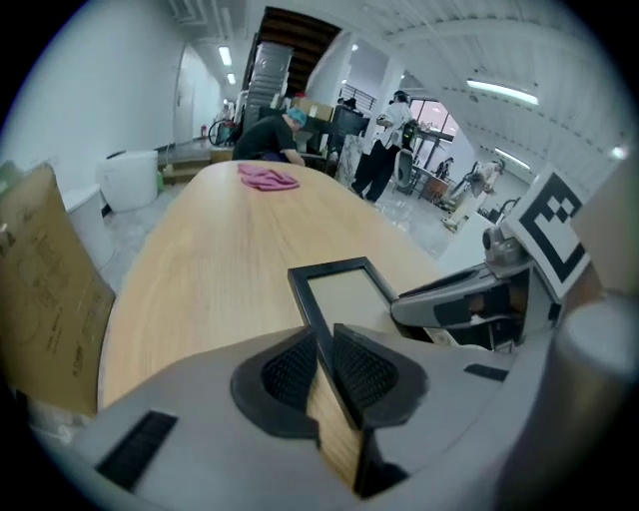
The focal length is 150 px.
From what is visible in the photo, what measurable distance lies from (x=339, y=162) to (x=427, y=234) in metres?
1.784

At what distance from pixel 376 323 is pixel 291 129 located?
5.062 ft

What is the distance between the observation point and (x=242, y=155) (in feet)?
3.491

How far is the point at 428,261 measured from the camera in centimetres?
26.8

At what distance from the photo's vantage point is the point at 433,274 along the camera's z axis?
0.238 meters

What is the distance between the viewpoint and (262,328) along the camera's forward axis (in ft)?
0.386

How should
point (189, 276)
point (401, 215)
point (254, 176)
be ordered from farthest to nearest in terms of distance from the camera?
point (401, 215), point (254, 176), point (189, 276)

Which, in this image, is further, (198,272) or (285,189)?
(285,189)

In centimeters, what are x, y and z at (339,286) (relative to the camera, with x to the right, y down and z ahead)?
(1.9, 3.7, 16.0)

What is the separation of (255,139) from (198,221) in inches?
49.29

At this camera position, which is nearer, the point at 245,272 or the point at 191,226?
the point at 245,272

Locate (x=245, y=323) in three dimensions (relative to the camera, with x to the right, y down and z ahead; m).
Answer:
(-0.068, 0.062, 0.117)

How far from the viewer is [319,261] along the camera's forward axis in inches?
7.79

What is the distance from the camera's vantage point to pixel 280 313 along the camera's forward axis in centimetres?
13.3

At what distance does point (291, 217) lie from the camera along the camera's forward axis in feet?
0.886

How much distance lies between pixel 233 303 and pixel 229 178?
0.397m

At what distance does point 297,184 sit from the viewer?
0.403m

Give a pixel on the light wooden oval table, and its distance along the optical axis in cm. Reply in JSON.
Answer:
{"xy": [221, 251], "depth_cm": 17.0}
